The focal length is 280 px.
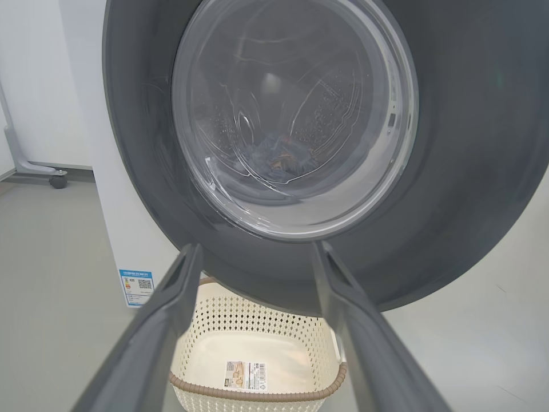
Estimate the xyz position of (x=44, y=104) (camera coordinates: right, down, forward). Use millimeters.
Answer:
(-804, -356, 878)

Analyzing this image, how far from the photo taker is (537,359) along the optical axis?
0.618 meters

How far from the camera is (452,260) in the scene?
0.274 metres

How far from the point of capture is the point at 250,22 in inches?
13.23

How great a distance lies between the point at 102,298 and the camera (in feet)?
1.998

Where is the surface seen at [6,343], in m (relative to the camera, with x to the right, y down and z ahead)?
(-0.525, 0.272, 0.486)

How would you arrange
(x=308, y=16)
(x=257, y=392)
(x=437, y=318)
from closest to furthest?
(x=308, y=16), (x=257, y=392), (x=437, y=318)

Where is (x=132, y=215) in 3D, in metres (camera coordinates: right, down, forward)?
(-0.236, 0.017, 0.446)

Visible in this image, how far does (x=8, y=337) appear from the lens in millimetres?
498

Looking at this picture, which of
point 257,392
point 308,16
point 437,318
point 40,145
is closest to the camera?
point 308,16

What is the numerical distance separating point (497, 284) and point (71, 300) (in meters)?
1.116

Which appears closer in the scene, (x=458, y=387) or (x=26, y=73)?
(x=458, y=387)

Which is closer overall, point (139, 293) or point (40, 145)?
point (139, 293)

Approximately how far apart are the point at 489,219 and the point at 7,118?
135.9 centimetres

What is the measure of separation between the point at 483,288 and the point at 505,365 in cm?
24.6

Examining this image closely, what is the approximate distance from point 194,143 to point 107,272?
49.6 centimetres

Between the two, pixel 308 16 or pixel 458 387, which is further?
pixel 458 387

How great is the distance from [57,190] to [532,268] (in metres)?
1.667

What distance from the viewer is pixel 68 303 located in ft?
1.920

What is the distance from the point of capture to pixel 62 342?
0.507 meters

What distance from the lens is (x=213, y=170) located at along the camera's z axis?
0.416 meters

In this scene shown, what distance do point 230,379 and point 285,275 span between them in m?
0.265

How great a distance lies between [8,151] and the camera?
3.044ft
